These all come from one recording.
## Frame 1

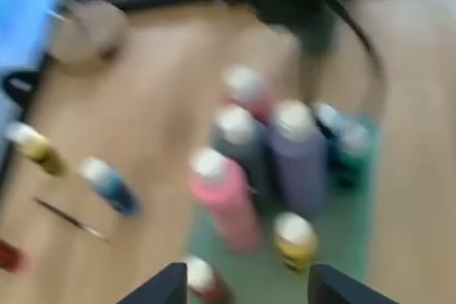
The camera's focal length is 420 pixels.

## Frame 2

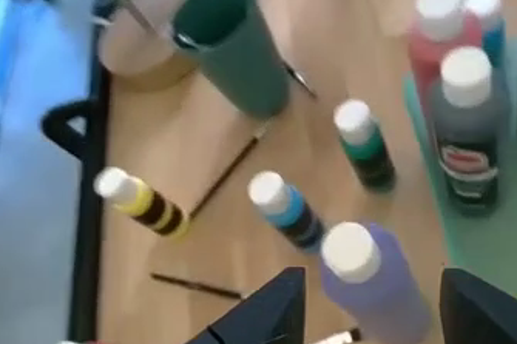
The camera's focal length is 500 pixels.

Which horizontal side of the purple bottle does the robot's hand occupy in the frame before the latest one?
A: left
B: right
A: left
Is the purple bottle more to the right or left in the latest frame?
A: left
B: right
B: right
